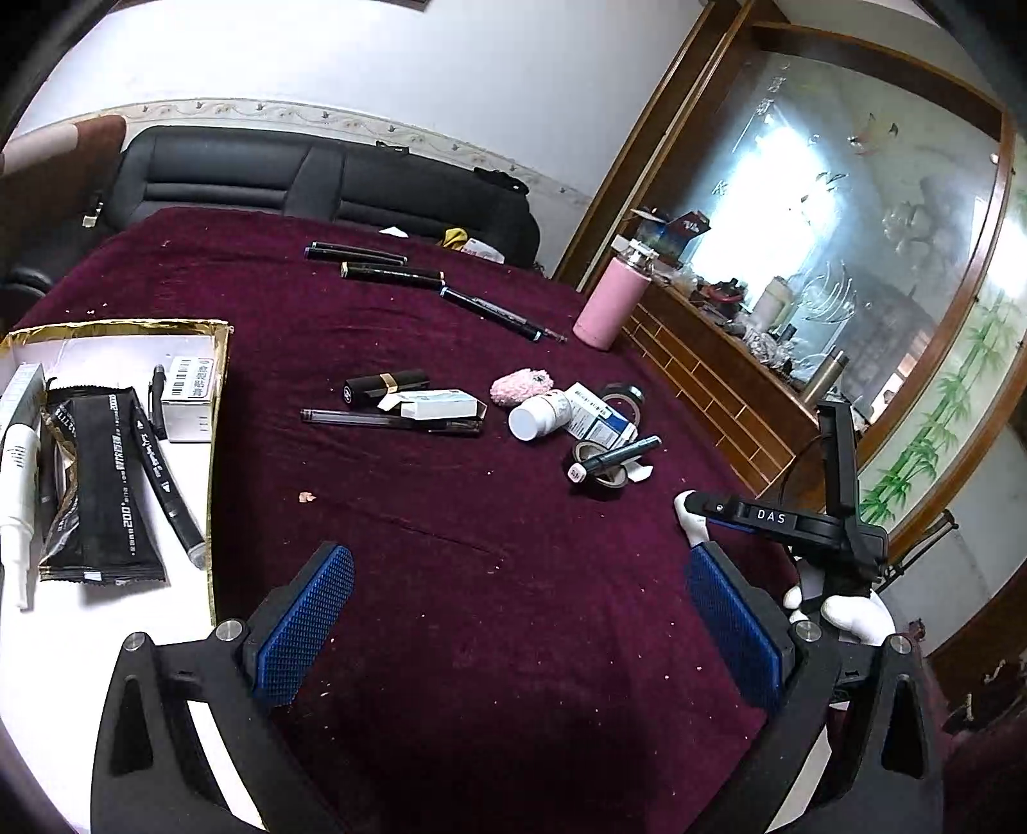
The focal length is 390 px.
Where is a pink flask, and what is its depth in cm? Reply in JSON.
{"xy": [622, 285], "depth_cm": 52.9}
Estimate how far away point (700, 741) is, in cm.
17.0
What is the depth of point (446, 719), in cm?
14.2
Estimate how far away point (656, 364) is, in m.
1.162
